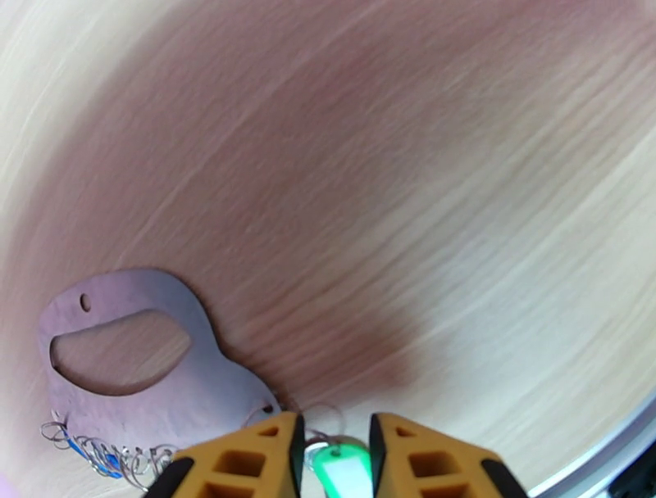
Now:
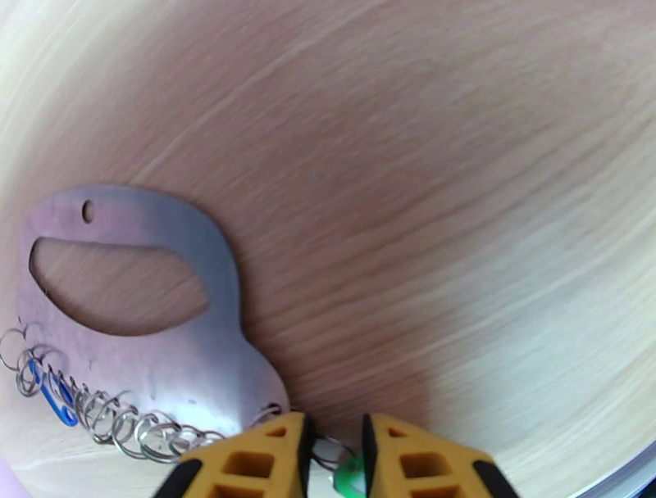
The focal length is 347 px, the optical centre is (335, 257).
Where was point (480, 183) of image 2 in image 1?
[337, 269]
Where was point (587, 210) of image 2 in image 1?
[448, 269]
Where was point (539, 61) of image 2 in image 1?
[386, 142]
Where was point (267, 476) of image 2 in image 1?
on the gripper
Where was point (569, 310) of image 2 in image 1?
[445, 355]
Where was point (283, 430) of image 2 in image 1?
on the gripper
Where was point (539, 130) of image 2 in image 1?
[388, 211]
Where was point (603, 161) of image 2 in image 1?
[464, 220]
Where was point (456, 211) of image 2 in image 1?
[321, 294]
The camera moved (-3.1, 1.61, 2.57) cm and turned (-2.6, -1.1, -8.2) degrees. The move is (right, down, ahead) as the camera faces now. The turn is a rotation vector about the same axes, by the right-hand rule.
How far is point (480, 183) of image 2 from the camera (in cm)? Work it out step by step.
In image 1: (337, 269)
Lens distortion: too large to triangulate
Depth: about 7.3 cm
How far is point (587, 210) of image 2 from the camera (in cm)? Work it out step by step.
In image 1: (448, 269)
Lens distortion: too large to triangulate
Depth: about 6.9 cm
